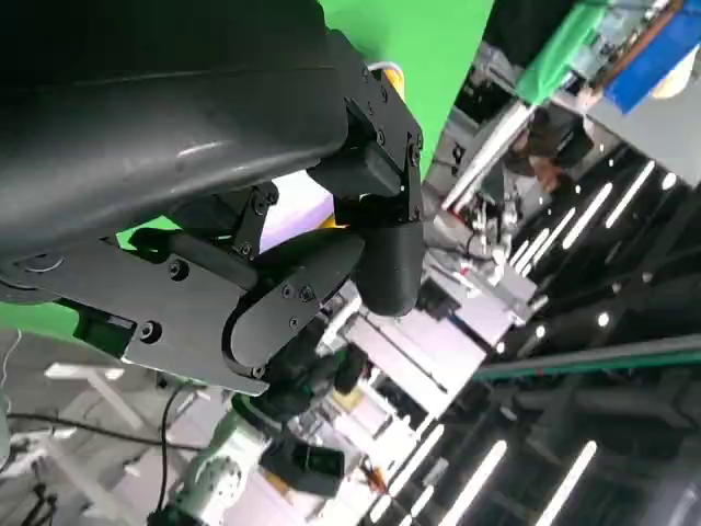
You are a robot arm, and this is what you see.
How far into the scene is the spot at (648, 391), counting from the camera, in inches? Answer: about 139.0 inches
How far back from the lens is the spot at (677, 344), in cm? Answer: about 340.4 centimeters
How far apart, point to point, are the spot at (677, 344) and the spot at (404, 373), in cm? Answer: about 221.6 centimeters
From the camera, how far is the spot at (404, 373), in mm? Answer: about 3934 millimeters
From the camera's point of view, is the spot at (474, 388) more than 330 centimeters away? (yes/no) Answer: yes
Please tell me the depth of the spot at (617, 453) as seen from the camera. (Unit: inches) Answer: about 138.0 inches
